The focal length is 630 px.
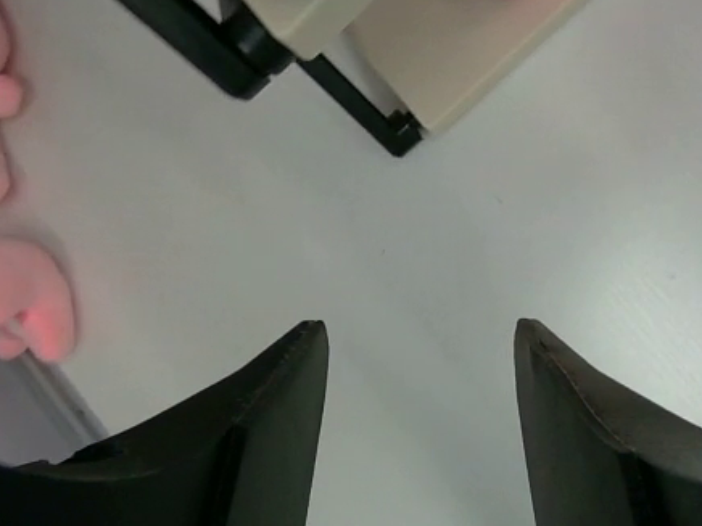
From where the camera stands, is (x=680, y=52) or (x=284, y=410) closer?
(x=284, y=410)

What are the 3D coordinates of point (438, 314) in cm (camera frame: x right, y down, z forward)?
(6.0, 3.5, 42.1)

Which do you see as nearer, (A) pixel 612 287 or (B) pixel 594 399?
(B) pixel 594 399

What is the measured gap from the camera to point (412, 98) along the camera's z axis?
39.2cm

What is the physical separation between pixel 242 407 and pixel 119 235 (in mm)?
441

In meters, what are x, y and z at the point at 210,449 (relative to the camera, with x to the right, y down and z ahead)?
(-0.017, 0.022, 0.078)

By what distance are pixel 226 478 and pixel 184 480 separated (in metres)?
0.014

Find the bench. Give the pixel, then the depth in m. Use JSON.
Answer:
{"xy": [479, 39], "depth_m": 0.376}

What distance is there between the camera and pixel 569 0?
1.174ft

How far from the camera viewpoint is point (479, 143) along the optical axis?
405 millimetres

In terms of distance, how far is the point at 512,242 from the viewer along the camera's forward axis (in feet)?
1.318

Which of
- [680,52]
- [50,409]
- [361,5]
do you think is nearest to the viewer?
[361,5]

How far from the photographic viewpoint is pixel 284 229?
1.495 feet

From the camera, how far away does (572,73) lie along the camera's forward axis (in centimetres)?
38.2

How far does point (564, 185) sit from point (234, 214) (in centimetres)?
23.4

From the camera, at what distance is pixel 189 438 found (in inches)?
3.25

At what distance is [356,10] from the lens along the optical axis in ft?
0.679

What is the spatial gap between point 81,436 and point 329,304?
0.861 ft
